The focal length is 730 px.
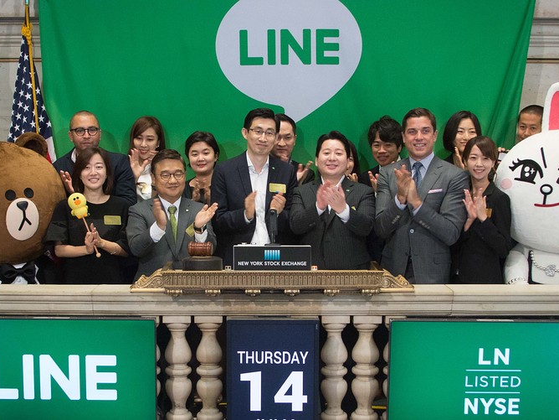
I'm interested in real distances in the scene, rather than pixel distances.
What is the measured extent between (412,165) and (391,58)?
1533 mm

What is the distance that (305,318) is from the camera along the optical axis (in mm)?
3384

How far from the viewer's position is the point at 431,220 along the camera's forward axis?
4.13 meters

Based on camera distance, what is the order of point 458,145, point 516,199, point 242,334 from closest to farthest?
point 242,334
point 516,199
point 458,145

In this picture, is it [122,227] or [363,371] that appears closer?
[363,371]

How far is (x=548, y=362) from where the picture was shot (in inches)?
133

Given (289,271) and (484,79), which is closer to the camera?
(289,271)

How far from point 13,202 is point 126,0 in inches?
88.3

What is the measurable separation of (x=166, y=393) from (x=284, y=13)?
3.24 m

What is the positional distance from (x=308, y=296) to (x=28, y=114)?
10.9 feet

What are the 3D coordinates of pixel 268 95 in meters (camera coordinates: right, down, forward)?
(-0.09, -0.90, 5.73)

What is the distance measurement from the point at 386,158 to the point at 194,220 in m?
1.63

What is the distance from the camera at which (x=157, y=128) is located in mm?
5354

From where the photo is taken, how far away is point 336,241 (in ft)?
14.2

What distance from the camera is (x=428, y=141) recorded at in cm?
438

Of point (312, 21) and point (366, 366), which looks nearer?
point (366, 366)

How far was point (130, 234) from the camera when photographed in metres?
4.14

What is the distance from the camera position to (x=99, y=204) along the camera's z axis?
427 centimetres

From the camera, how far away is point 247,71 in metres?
5.71

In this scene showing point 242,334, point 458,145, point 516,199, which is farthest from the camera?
point 458,145

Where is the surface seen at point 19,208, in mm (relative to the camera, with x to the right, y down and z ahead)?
(-1470, -9, 4106)

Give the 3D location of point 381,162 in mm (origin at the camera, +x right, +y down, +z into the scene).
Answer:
(726, -341, 5207)

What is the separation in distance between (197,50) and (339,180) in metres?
1.94
